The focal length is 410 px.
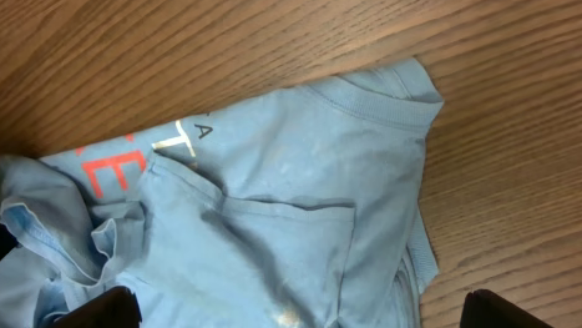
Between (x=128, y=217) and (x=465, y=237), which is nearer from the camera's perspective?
(x=465, y=237)

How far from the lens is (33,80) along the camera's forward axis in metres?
0.33

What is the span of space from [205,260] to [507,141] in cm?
22.4

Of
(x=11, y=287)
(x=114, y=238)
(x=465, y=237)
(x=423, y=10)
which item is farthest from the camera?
(x=11, y=287)

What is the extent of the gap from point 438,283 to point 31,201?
302 mm

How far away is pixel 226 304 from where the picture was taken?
1.030 ft

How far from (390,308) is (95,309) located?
0.776 feet

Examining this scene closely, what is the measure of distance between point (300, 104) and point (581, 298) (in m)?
0.23

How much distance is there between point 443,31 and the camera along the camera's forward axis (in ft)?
0.82

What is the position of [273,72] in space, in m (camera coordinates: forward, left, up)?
(0.281, 0.012, 0.063)

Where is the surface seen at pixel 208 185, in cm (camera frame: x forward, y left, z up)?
(28.4, 5.7, -1.5)

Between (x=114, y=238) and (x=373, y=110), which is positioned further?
(x=114, y=238)

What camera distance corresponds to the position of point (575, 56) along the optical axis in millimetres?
235

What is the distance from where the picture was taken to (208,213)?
0.945ft

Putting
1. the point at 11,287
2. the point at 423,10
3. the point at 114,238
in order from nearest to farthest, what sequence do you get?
the point at 423,10, the point at 114,238, the point at 11,287

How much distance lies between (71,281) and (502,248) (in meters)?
0.32

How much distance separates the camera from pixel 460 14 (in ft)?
0.80

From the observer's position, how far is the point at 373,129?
258mm

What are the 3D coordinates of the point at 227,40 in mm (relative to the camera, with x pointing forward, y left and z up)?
(284, 44, 87)

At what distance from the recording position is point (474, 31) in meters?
0.24

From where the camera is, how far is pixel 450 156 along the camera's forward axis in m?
0.27

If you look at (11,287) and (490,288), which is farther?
(11,287)

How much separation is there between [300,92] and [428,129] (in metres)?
0.09
